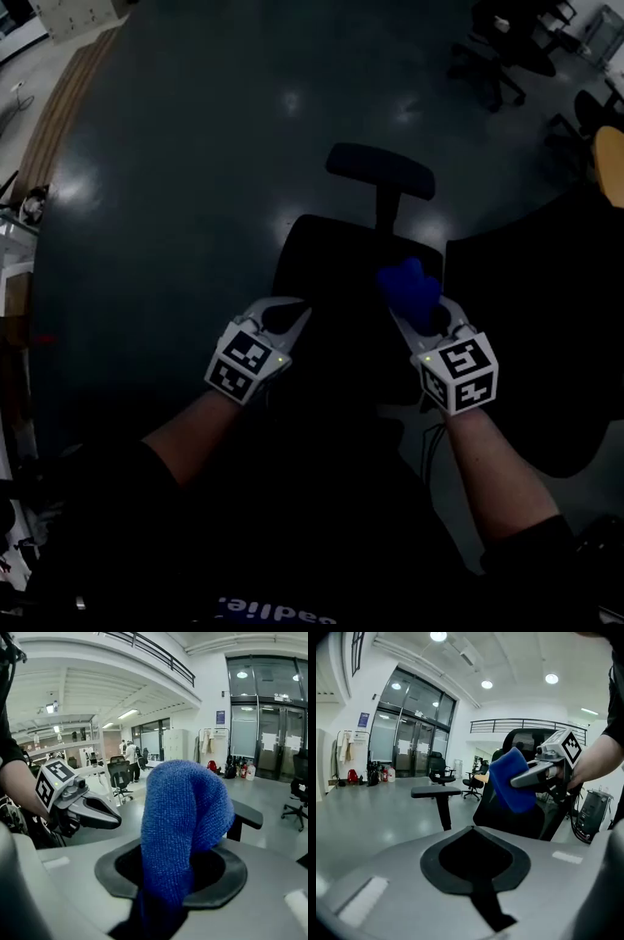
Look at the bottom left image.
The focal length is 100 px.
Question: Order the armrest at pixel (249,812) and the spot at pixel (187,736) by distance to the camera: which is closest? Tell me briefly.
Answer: The armrest at pixel (249,812), I think.

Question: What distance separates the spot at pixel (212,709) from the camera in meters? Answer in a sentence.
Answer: I'd say 2.54 m.

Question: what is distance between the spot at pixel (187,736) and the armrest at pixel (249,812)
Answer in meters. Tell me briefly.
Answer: Roughly 3.96 m.

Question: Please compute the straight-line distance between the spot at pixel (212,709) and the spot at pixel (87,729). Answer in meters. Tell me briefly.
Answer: About 6.18 m apart.

